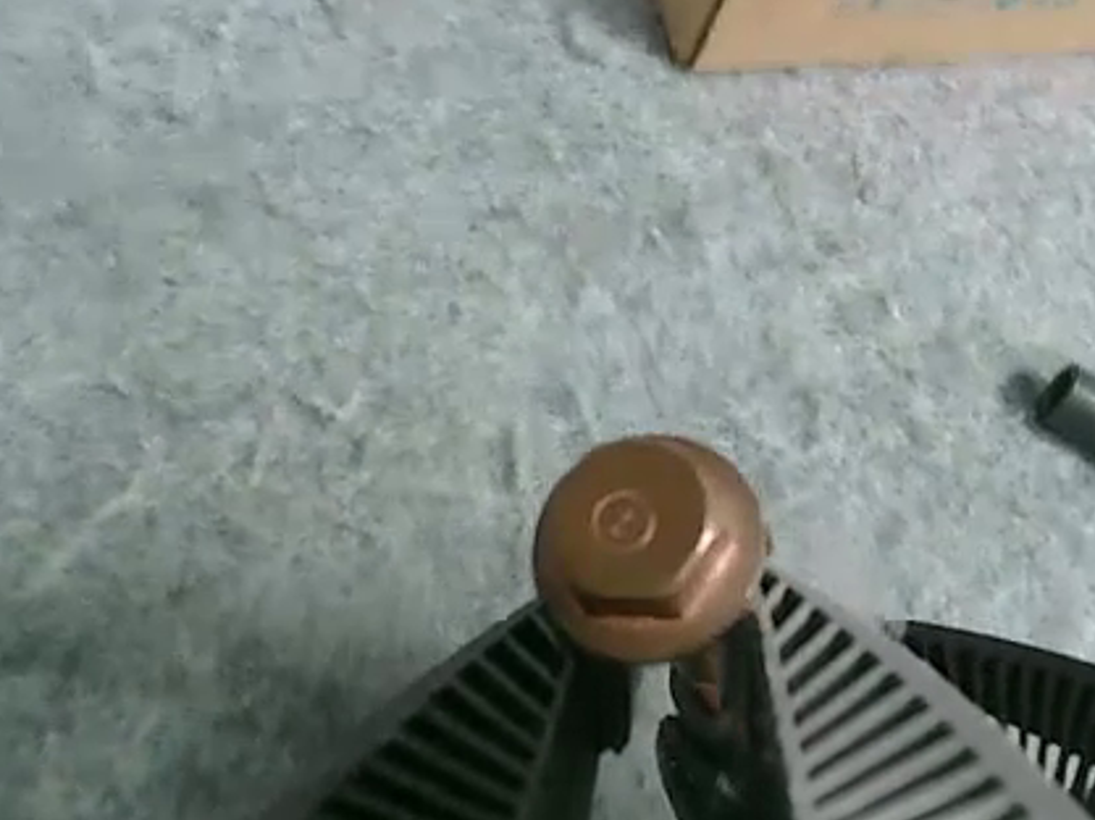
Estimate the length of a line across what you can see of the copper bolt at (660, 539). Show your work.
Actual size ≈ 2.2 cm
Edge pixels: (554, 619), (741, 479)
Size in pixels = √((741 − 554)² + (619 − 479)²) = 234 px
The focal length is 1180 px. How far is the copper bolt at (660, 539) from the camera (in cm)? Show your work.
Distance = focal length × actual size ÷ size in pixels = 1180 × 2.2 ÷ 234 = 11.1 cm
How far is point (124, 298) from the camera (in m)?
0.20
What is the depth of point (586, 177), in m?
0.23
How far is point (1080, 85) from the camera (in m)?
0.27
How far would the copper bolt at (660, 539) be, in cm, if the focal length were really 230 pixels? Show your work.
Distance = focal length × actual size ÷ size in pixels = 230 × 2.2 ÷ 234 = 2.2 cm
